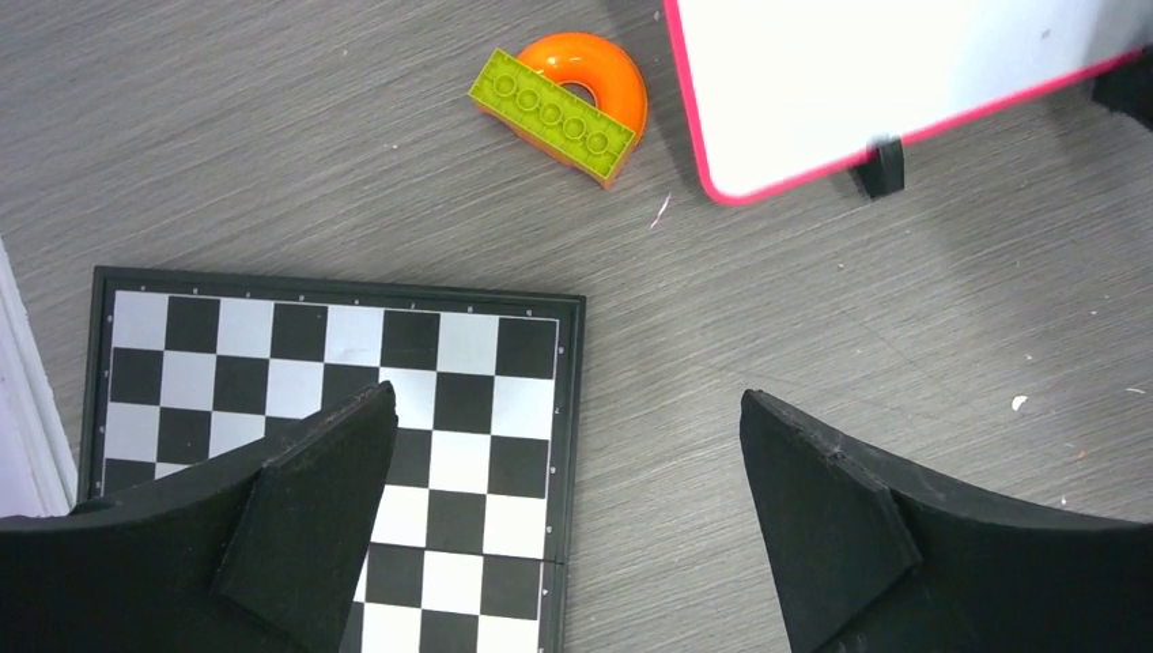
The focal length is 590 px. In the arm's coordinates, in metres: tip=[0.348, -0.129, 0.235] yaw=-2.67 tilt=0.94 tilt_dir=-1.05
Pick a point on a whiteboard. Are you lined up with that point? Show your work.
Whiteboard: at (819, 78)
Spot straight below the gripper: (598, 382)
Error right in the image ≈ 0.118 m
Error up in the image ≈ 0.159 m
Image right, in the arm's axes = (cos(yaw), sin(yaw)) = (cos(-2.67), sin(-2.67)) = (-0.891, -0.454)
Image up, in the arm's axes = (-sin(yaw), cos(yaw)) = (0.454, -0.891)
Move = error right × image right + error up × image up = 0.118 × (-0.891, -0.454) + 0.159 × (0.454, -0.891) = (-0.033, -0.195) m
Goal = tip + move = (0.348, -0.129) + (-0.033, -0.195) = (0.315, -0.324) m
Distance to move = √((-0.033)² + (-0.195)²) = 0.198 m
Lined up (within 0.02 m)? 0.198 ≥ 0.02, so no
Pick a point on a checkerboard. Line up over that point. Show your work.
Checkerboard: at (226, 354)
Spot straight below the gripper: (598, 382)
Error right in the image ≈ -0.232 m
Error up in the image ≈ 0.018 m
Image right, in the arm's axes = (cos(yaw), sin(yaw)) = (cos(-2.67), sin(-2.67)) = (-0.891, -0.454)
Image up, in the arm's axes = (-sin(yaw), cos(yaw)) = (0.454, -0.891)
Move = error right × image right + error up × image up = -0.232 × (-0.891, -0.454) + 0.018 × (0.454, -0.891) = (0.215, 0.089) m
Goal = tip + move = (0.348, -0.129) + (0.215, 0.089) = (0.563, -0.040) m
Distance to move = √(0.215² + 0.089²) = 0.233 m
Lined up before moving (within 0.02 m)? 0.233 ≥ 0.02, so no
